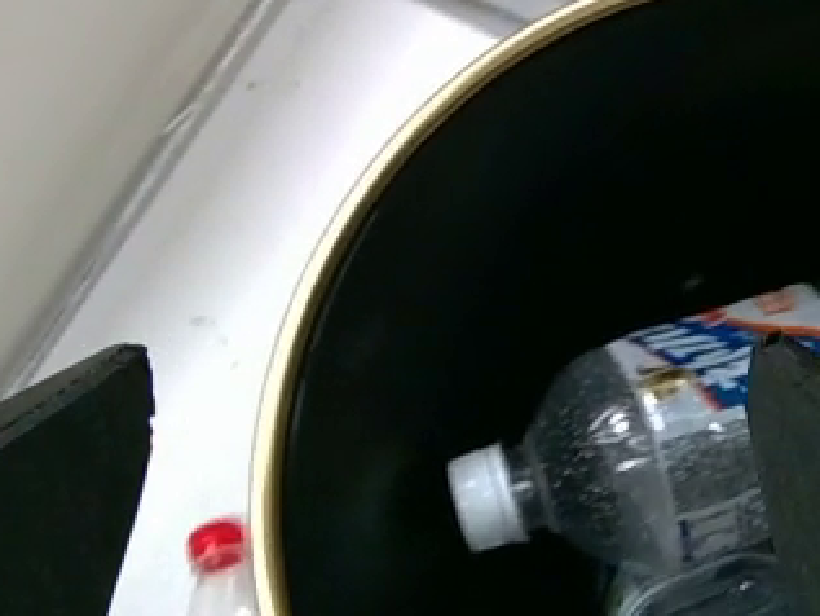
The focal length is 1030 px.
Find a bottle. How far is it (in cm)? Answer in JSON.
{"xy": [629, 462], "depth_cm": 29.6}
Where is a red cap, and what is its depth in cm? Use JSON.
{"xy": [215, 544], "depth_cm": 55.4}
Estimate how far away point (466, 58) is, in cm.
64.6
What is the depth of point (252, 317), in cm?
65.8
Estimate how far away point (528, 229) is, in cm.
31.8
